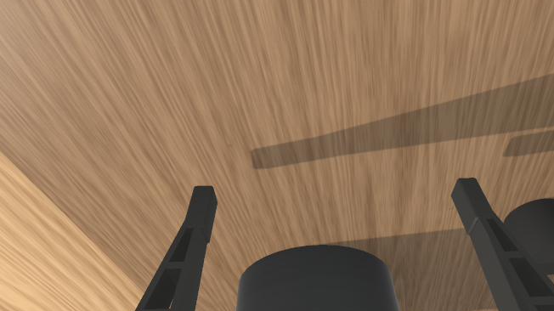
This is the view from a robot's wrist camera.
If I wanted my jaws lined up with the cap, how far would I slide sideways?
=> Looks like 8.4 centimetres right.
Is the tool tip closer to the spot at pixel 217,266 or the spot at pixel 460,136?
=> The spot at pixel 460,136 sits closer.
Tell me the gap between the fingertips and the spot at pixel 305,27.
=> 5.4 centimetres in a straight line.
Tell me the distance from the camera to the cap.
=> The depth is 13.2 centimetres.
